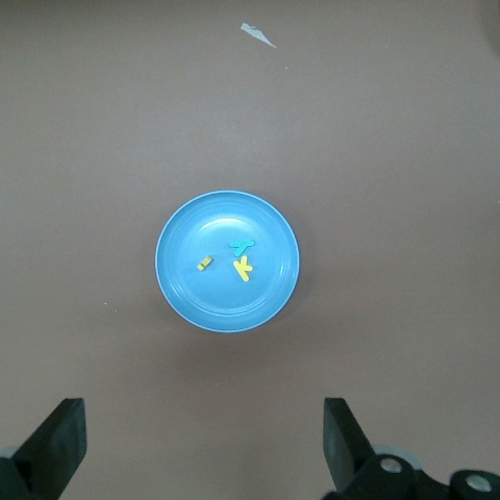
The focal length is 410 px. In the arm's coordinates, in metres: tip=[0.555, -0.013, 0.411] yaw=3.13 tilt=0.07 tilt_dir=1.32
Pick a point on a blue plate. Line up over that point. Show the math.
Blue plate: at (213, 297)
Where the gripper would land: (229, 253)
Error right in the picture ≈ -0.023 m
Error up in the picture ≈ -0.061 m
Picture right, in the arm's axes = (cos(yaw), sin(yaw)) = (cos(3.13), sin(3.13)) = (-1.000, 0.012)
Picture up, in the arm's axes = (-sin(yaw), cos(yaw)) = (-0.012, -1.000)
Move = error right × picture right + error up × picture up = -0.023 × (-1.000, 0.012) + (-0.061) × (-0.012, -1.000) = (0.024, 0.061) m
Goal = tip + move = (0.555, -0.013) + (0.024, 0.061) = (0.579, 0.048) m
Length of the move = √(0.024² + 0.061²) = 0.066 m
Lined up before moving (within 0.02 m)? 0.066 ≥ 0.02, so no
